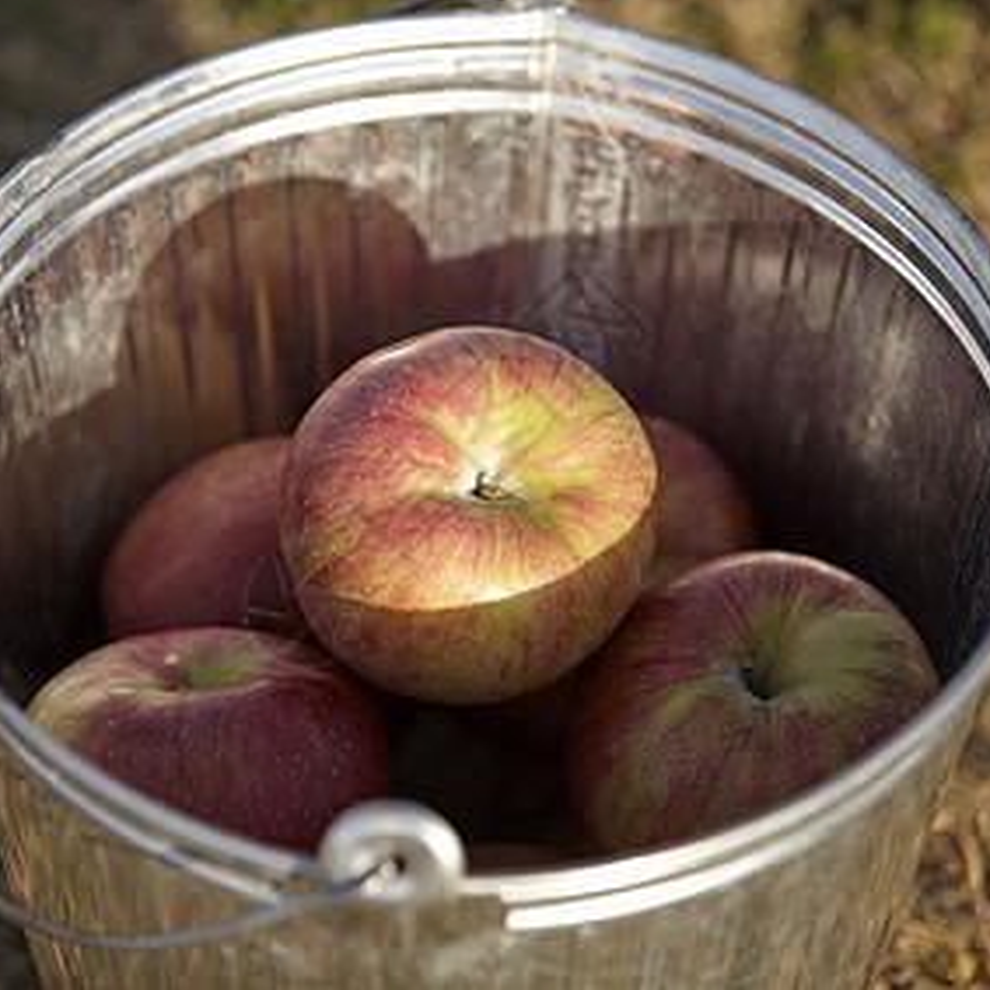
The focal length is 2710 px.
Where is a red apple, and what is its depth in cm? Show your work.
Position in the image: (736, 694)
Endpoints: (571, 781), (900, 613)
Span in pixels = sqrt((900 - 571)^2 + (781 - 613)^2) = 369 px
Physical span ≈ 7.8 cm
Distance = focal length * physical span / span in pixels = 2710 * 7.8 / 369 = 57.3 cm
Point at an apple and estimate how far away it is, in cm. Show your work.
Position in the image: (467, 512)
Endpoints: (327, 645), (606, 383)
Span in pixels = sqrt((606 - 327)^2 + (645 - 383)^2) = 383 px
Physical span ≈ 8.0 cm
Distance = focal length * physical span / span in pixels = 2710 * 8.0 / 383 = 56.6 cm
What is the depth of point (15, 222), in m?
0.61
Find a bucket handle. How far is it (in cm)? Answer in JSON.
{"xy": [348, 848], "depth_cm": 47.1}
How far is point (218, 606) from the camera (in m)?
0.63
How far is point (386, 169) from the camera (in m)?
0.67
